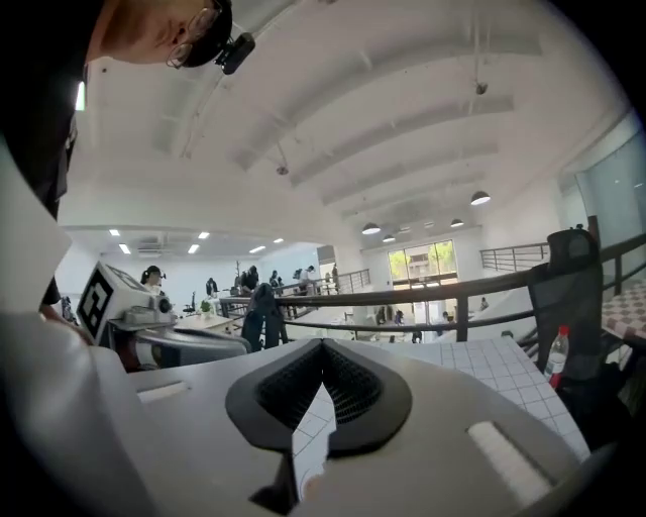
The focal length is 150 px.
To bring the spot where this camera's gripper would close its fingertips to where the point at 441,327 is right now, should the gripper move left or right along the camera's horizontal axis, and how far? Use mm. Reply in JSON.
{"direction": "right", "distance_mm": 649}

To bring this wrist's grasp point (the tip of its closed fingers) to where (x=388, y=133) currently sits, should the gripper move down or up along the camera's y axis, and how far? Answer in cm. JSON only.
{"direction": "up", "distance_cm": 249.6}

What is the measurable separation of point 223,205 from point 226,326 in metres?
2.05

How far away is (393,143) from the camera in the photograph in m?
2.56

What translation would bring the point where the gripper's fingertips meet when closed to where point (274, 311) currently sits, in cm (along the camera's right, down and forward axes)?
(-37.6, 34.1, 102.9)

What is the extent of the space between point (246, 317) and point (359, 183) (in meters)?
4.22

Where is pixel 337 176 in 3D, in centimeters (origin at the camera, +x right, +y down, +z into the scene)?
(37.7, -217.8, 359.4)

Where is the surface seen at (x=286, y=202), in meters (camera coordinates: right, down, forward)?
(-0.914, -1.467, 3.603)

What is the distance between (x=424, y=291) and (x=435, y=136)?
3.61 m

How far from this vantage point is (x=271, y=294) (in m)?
1.23

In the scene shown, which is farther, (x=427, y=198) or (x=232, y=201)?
(x=427, y=198)

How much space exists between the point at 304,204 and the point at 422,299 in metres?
3.99

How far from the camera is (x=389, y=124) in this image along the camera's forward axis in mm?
2153

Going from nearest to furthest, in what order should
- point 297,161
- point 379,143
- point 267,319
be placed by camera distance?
point 267,319
point 379,143
point 297,161

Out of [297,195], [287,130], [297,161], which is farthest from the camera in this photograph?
[297,195]

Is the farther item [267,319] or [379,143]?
[379,143]

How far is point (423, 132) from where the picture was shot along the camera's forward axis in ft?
7.12

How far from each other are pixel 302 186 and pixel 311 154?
1082mm

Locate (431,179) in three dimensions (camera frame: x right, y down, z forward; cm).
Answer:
(309.4, -234.2, 350.1)

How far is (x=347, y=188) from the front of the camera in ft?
13.56

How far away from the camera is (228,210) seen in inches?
96.04

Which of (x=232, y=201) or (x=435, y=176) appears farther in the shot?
(x=435, y=176)

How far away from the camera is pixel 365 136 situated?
2473mm

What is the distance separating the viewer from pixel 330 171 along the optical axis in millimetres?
3357

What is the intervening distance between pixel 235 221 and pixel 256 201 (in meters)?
0.70

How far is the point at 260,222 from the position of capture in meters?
3.00

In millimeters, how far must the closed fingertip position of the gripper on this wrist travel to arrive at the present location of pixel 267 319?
1098
